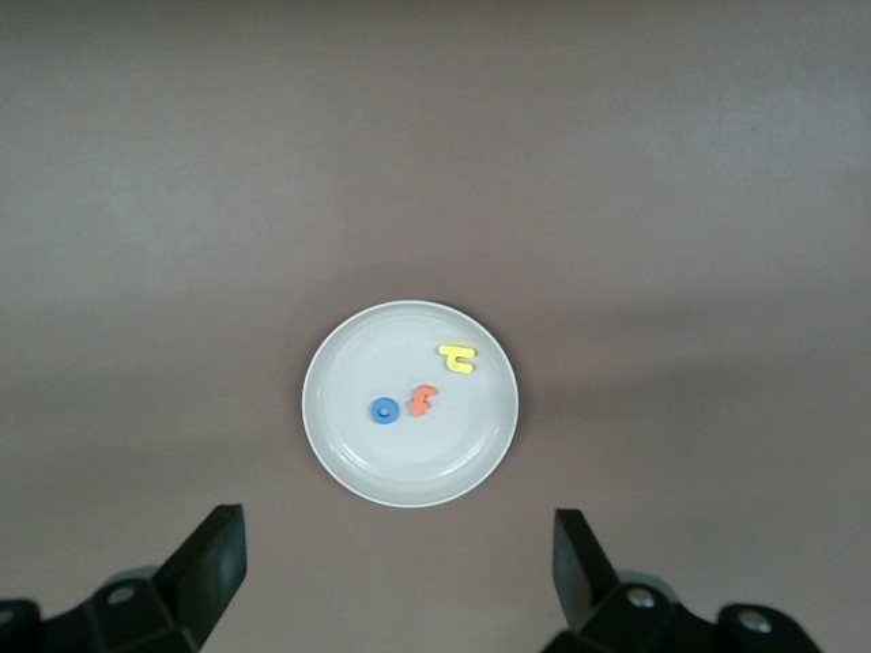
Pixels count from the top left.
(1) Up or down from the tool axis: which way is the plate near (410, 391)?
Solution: down
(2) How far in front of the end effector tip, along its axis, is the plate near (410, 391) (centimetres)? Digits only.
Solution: 33.4
